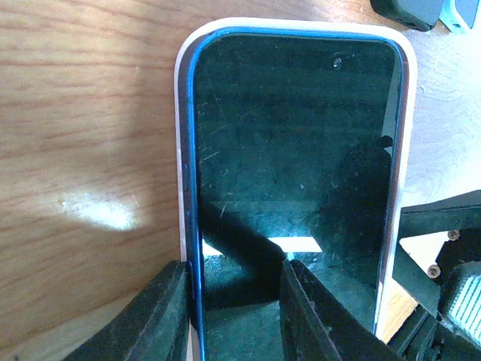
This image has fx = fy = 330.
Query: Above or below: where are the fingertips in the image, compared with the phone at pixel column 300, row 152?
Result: Below
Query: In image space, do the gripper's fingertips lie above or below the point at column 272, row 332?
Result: Above
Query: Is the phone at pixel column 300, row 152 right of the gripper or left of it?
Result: Right
